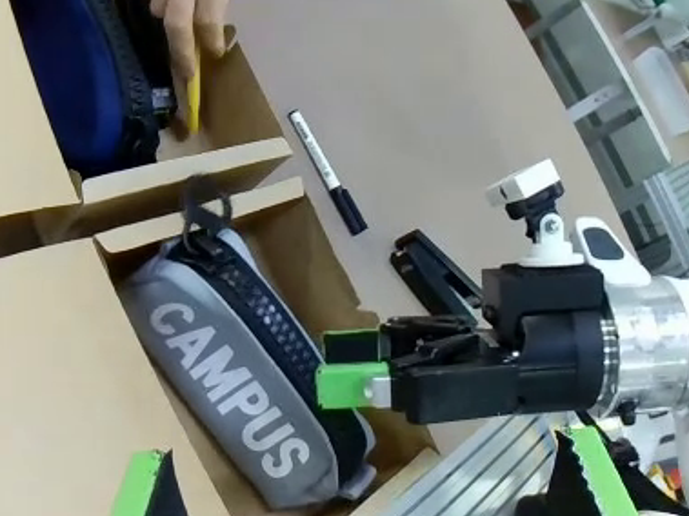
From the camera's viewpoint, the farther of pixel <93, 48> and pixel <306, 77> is pixel <306, 77>.
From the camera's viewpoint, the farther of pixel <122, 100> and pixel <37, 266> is pixel <122, 100>.
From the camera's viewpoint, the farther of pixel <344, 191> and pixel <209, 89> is pixel <344, 191>.
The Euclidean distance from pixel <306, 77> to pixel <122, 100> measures 11.9 inches.
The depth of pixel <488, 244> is 31.0 inches.
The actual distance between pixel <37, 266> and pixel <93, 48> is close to 6.7 inches.
